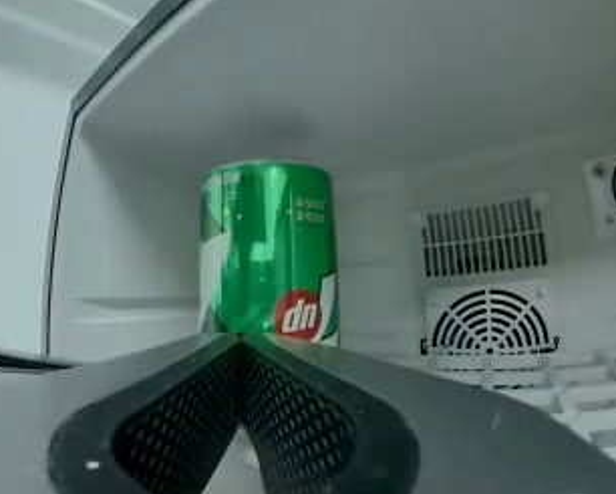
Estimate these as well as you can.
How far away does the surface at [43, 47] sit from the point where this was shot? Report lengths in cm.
49.5 centimeters
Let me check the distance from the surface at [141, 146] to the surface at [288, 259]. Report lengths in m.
0.118 meters
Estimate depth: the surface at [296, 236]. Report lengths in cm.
12.7 centimeters
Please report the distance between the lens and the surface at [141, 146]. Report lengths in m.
0.159 meters
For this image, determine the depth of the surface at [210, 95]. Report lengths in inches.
4.9 inches
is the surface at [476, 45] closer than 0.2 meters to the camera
yes
